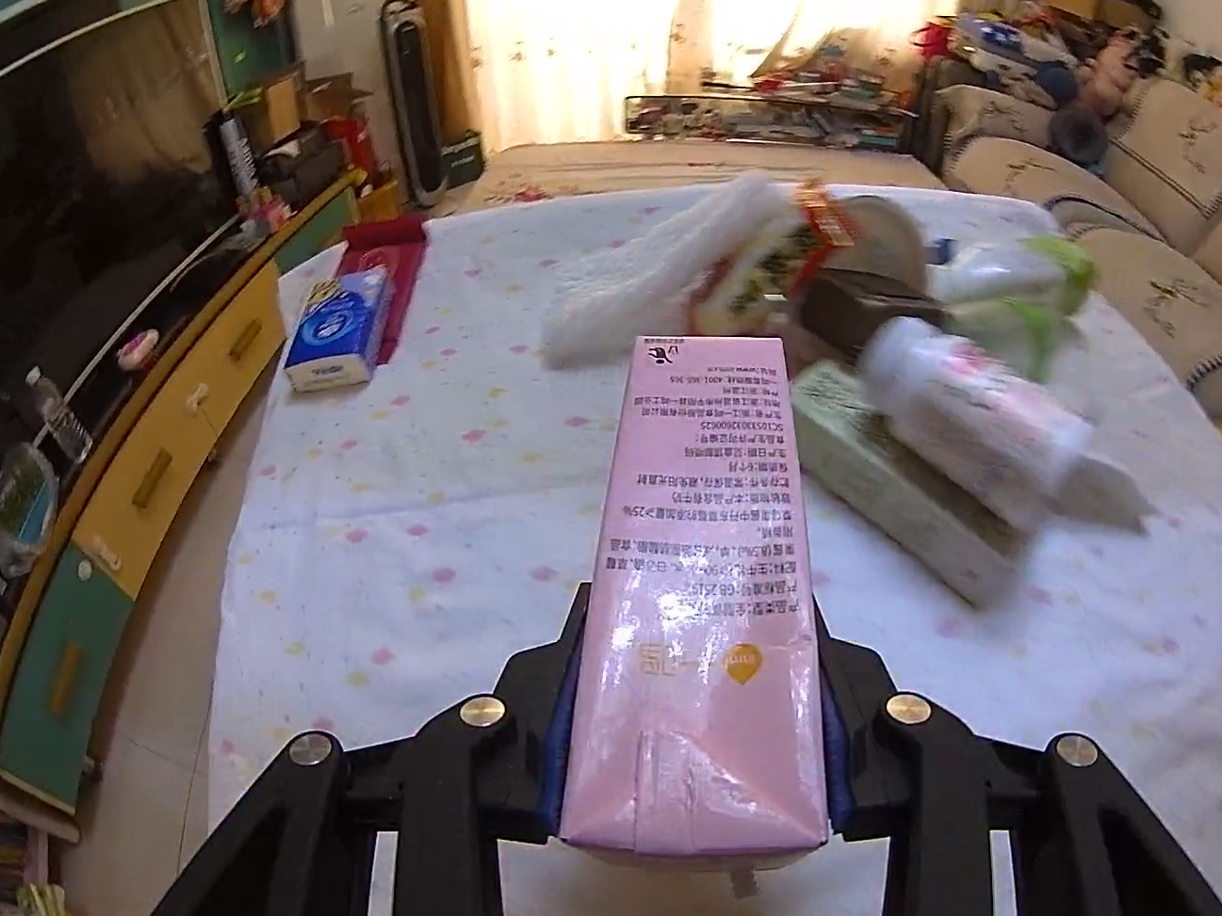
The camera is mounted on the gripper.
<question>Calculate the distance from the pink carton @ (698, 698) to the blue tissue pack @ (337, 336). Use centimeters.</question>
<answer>29.0 cm</answer>
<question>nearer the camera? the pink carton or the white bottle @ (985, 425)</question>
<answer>The pink carton</answer>
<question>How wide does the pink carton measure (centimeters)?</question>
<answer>3.6 cm</answer>
